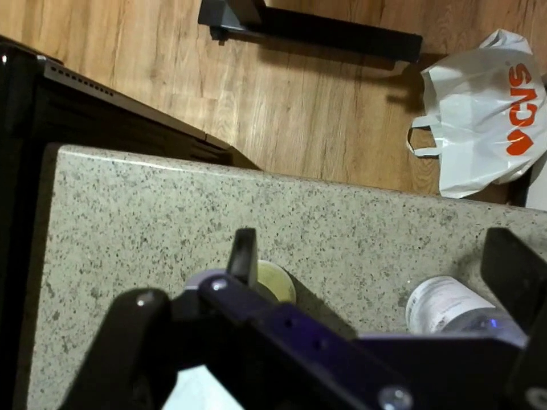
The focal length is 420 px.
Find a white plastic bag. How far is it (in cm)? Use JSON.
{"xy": [486, 100], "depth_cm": 105.2}
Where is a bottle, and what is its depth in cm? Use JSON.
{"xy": [448, 309], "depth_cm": 33.1}
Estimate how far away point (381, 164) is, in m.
1.295
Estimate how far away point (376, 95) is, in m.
1.294
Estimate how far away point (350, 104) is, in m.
1.302
